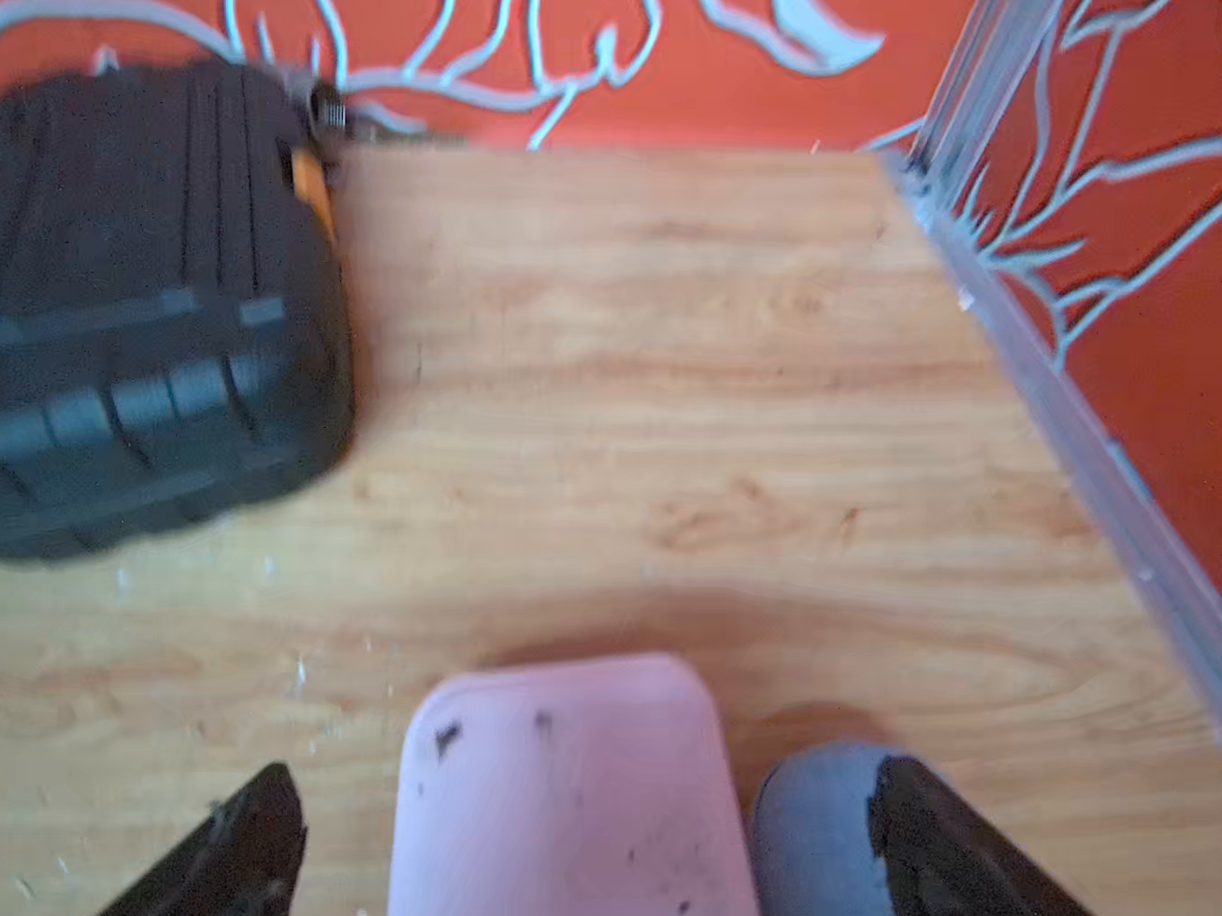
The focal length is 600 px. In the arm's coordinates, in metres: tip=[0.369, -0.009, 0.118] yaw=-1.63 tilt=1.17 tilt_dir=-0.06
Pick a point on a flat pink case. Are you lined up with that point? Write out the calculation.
Flat pink case: at (569, 838)
Where the gripper would land if lowered vertically: (581, 864)
Gap right in the picture ≈ -0.003 m
Gap up in the picture ≈ 0.005 m
Picture right, in the arm's axes = (cos(yaw), sin(yaw)) = (cos(-1.63), sin(-1.63)) = (-0.059, -0.998)
Picture up, in the arm's axes = (-sin(yaw), cos(yaw)) = (0.998, -0.059)
Move = gap right × picture right + gap up × picture up = -0.003 × (-0.059, -0.998) + 0.005 × (0.998, -0.059) = (0.005, 0.003) m
New position = tip + move = (0.369, -0.009) + (0.005, 0.003) = (0.374, -0.006) m
Length of the move = √(0.005² + 0.003²) = 0.006 m
Lined up (within 0.02 m)? 0.006 < 0.02, so yes
